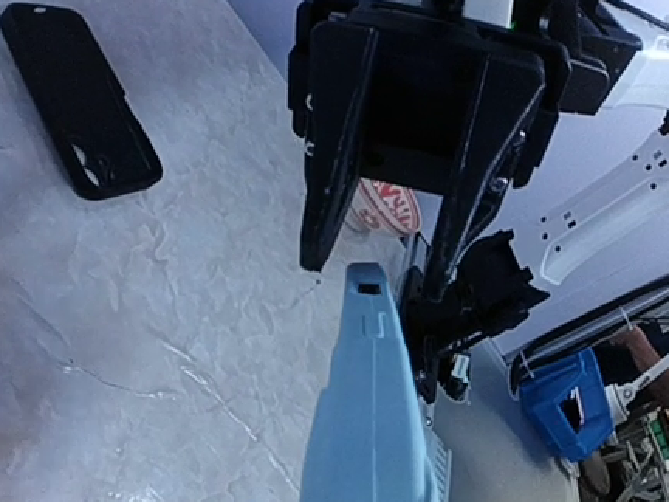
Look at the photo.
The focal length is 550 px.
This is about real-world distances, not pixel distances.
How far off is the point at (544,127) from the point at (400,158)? Looks like 5.5 cm.
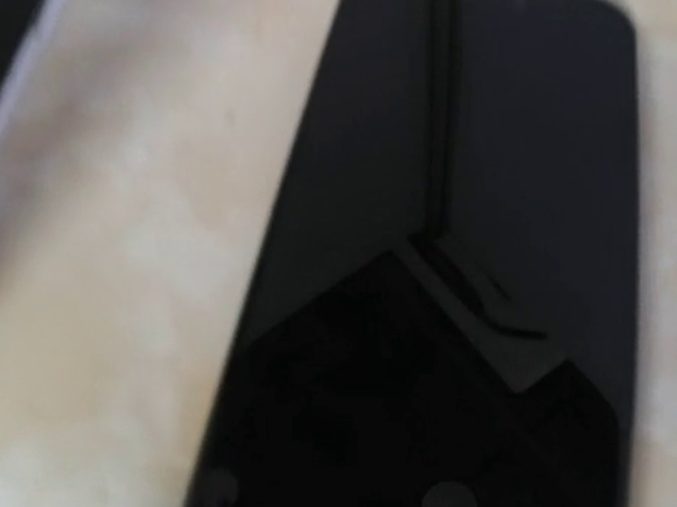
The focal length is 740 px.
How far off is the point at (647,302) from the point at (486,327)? Looks like 3.6 cm.
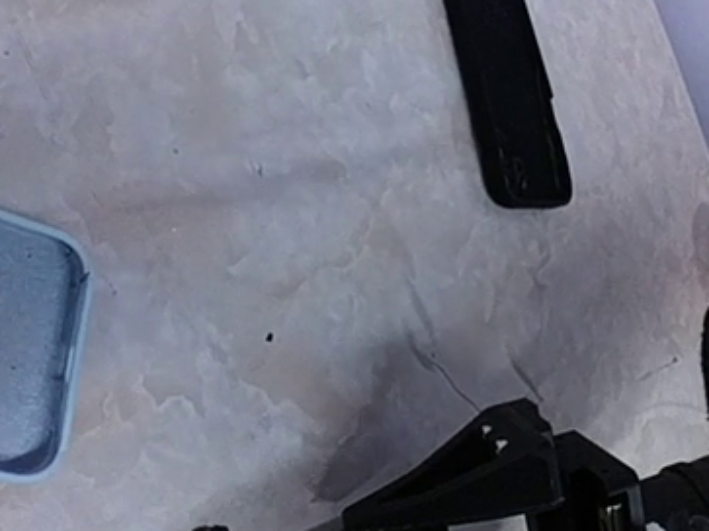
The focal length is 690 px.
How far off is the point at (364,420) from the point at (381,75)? Looks like 16.3 cm.
